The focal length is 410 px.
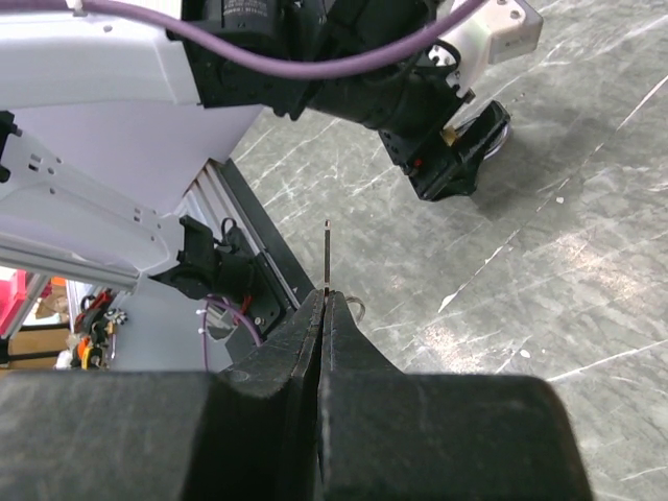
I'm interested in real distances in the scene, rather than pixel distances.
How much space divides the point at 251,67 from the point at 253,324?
0.387 meters

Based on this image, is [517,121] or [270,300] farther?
[270,300]

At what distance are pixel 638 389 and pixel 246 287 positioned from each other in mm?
454

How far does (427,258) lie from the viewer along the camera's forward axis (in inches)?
17.29

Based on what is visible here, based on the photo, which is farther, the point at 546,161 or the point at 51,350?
the point at 51,350

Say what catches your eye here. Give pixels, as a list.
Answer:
- key [327,256]

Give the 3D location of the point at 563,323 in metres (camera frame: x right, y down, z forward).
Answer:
(0.186, 0.063, 0.342)

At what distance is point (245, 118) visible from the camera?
2.470 feet

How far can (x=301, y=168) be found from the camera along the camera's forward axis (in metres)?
0.614

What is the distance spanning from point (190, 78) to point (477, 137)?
22.1 cm

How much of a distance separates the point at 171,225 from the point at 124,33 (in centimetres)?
26.9

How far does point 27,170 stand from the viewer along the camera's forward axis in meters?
0.337

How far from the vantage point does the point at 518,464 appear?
0.029 meters

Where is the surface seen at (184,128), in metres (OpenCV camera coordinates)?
(-0.276, -0.209, 0.717)

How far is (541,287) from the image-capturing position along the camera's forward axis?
361mm

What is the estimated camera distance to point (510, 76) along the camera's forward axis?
43.9 cm

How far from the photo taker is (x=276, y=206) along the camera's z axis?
2.050 ft

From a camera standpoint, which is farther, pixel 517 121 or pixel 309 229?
pixel 309 229
